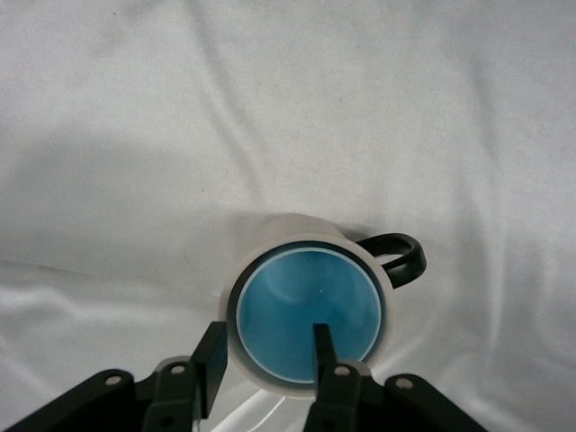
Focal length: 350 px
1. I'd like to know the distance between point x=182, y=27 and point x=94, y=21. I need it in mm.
58
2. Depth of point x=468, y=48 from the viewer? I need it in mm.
243
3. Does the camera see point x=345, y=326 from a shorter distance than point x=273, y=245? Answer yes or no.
No
